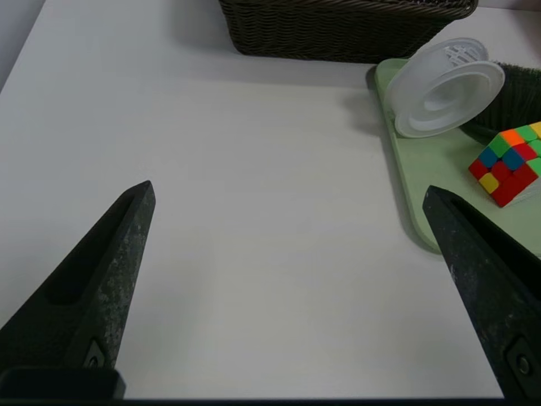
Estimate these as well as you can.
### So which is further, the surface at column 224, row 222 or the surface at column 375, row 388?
The surface at column 224, row 222 is further away.

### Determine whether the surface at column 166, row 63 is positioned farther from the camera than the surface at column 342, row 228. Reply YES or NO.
YES

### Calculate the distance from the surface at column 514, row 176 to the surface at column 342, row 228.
Roughly 17.0 centimetres in a straight line.

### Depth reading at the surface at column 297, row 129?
I'd estimate 39.9 centimetres.

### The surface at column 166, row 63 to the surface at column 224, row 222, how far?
Roughly 22.8 centimetres.

